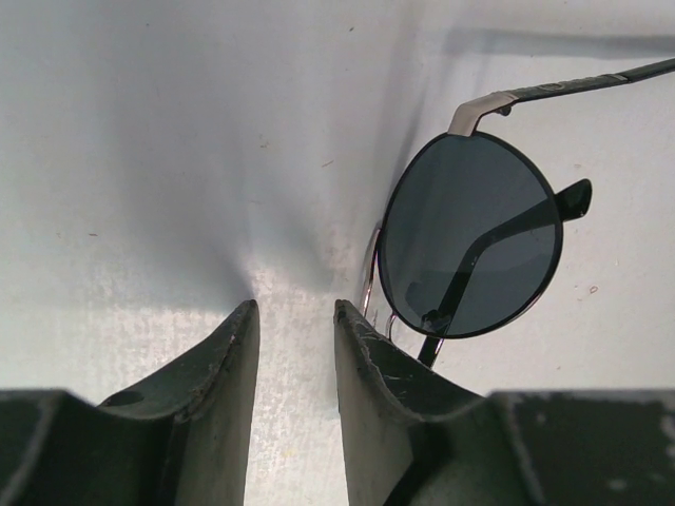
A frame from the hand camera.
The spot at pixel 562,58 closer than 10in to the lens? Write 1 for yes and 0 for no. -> 1
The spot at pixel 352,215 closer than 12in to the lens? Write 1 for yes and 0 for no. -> 1
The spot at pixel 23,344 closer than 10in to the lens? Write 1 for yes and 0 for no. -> 1
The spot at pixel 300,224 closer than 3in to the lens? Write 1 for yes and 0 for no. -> 0
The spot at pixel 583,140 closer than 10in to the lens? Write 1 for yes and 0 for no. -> 1
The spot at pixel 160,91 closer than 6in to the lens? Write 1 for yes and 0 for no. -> 1
